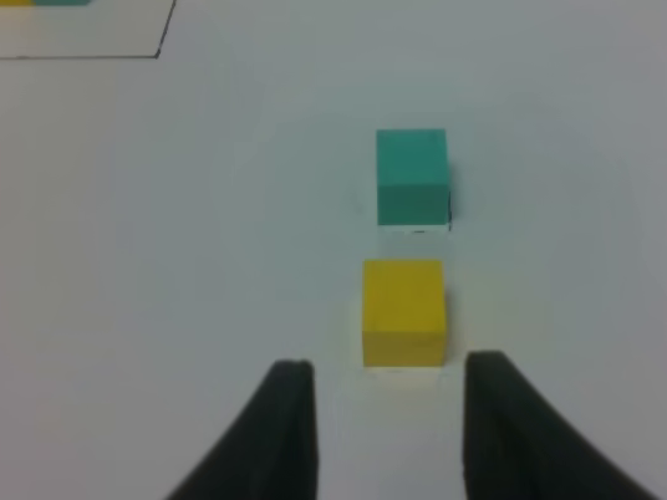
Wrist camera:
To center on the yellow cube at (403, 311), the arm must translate right.
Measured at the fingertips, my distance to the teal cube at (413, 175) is 0.30 m.
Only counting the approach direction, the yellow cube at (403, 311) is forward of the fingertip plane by 0.22 m.
